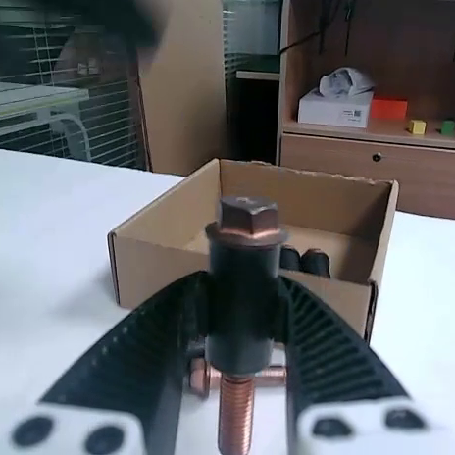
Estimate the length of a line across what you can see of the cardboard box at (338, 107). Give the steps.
Actual size ≈ 18.5 cm
Opposite edges: (299, 105), (369, 110)
Size in the image = √((369 − 299)² + (110 − 105)²) = 70 px
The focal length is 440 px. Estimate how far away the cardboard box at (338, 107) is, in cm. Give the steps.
Depth = focal length × actual size ÷ size in the image = 440 × 18.5 ÷ 70 = 116.3 cm
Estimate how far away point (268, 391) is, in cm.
22.1
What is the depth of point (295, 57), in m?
1.188
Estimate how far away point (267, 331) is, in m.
0.129
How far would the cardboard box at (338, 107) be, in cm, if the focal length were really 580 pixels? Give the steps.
Depth = focal length × actual size ÷ size in the image = 580 × 18.5 ÷ 70 = 153.3 cm
